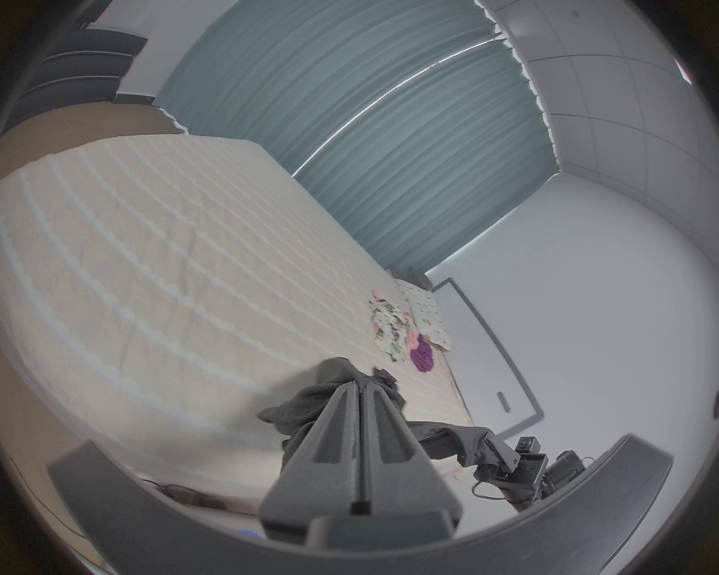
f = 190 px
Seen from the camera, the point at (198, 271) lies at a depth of 285 mm.
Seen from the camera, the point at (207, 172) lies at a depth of 440 mm.
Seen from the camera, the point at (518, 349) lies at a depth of 1080 mm.
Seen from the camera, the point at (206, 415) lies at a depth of 175 mm.
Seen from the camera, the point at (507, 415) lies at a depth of 876 mm.
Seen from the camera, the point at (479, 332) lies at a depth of 1356 mm.
